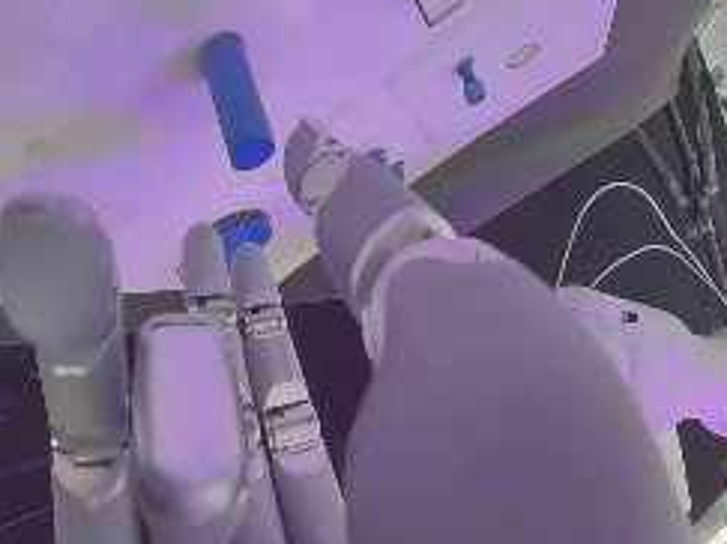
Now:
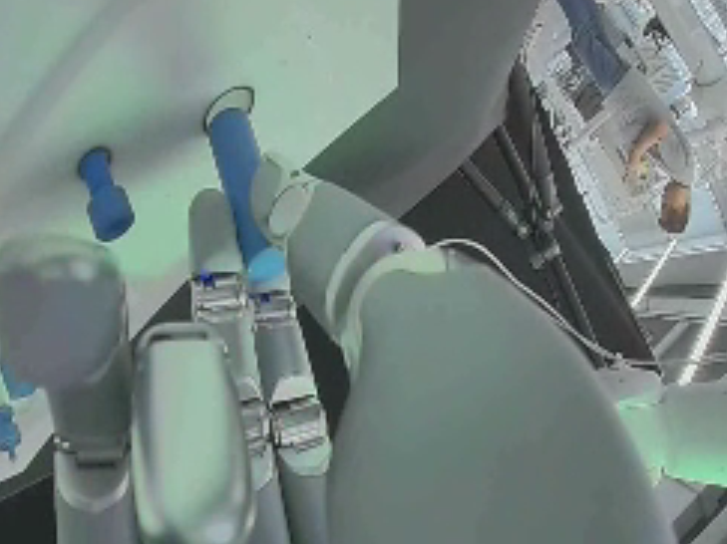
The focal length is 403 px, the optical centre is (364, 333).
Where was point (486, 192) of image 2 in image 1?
[652, 159]
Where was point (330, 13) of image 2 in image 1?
[577, 11]
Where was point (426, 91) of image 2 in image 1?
[618, 62]
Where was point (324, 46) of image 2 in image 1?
[570, 27]
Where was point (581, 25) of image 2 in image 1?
out of view
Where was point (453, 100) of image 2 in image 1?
[635, 72]
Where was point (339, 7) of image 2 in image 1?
[582, 8]
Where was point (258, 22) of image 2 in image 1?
[547, 12]
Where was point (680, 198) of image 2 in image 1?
out of view
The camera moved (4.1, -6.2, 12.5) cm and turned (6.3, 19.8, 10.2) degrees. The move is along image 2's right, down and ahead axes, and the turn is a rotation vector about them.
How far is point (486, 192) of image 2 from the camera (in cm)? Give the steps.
In image 1: (652, 159)
Lens distortion: too large to triangulate
Estimated depth ≈ 64.4 cm
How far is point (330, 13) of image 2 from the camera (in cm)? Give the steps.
In image 1: (577, 11)
Lens distortion: too large to triangulate
Estimated depth ≈ 13.1 cm
